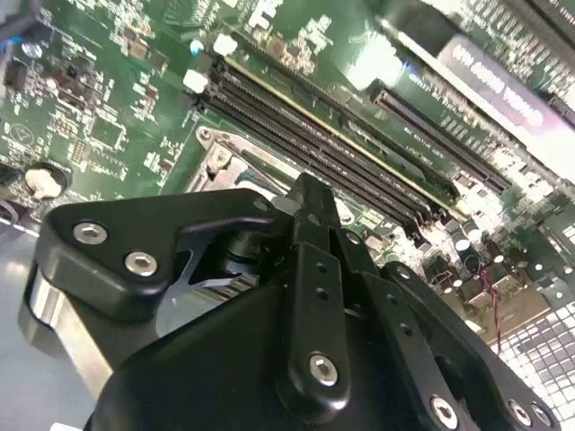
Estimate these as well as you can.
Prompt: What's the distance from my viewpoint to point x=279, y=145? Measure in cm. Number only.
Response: 18.8

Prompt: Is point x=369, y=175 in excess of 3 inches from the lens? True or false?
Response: true

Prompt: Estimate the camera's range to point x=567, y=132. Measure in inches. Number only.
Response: 4.2

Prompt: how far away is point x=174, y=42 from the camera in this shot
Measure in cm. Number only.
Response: 16.4

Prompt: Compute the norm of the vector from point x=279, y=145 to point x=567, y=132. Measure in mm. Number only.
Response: 121

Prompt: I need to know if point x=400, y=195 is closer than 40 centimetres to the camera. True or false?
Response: true

